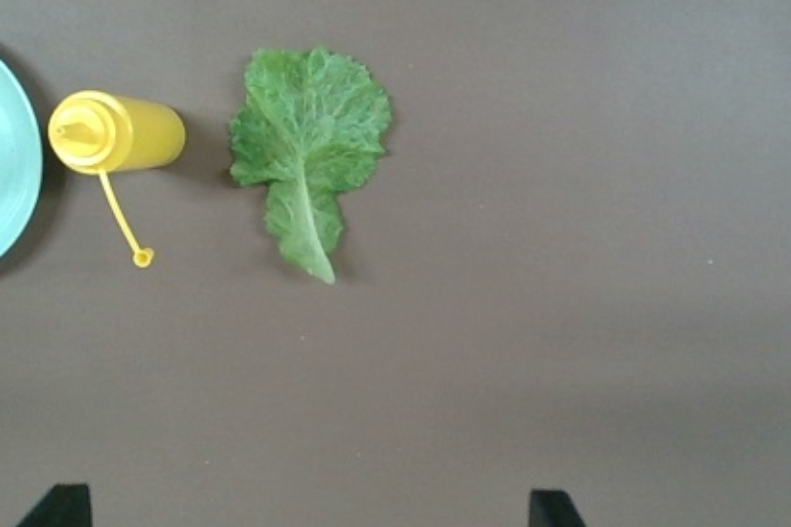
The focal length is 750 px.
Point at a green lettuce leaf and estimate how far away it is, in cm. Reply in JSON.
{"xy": [308, 127], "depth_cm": 54.2}
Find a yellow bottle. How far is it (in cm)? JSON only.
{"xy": [102, 131], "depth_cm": 41.2}
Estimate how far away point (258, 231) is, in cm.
57.2
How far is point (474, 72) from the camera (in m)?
0.556
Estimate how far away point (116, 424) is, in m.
0.593
